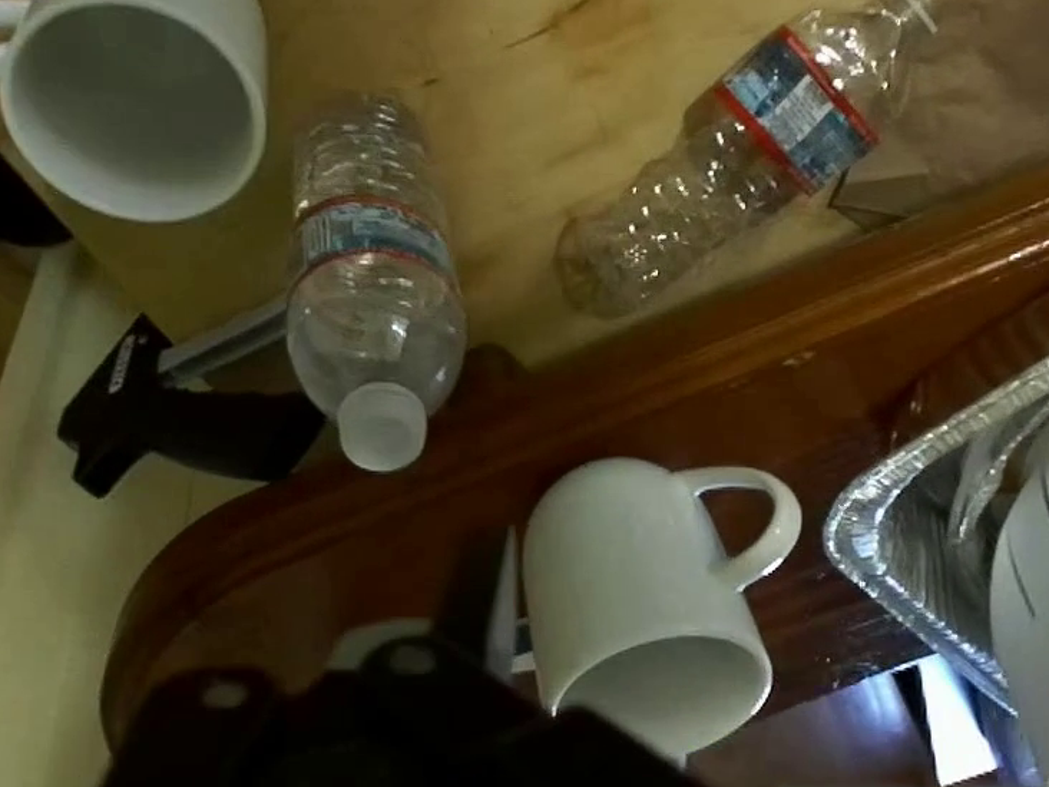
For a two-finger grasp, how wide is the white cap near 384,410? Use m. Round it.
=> about 0.03 m
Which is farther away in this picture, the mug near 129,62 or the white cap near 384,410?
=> the mug
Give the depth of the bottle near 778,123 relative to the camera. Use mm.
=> about 454 mm
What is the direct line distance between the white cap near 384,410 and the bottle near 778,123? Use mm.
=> about 227 mm
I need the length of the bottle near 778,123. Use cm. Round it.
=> about 21 cm
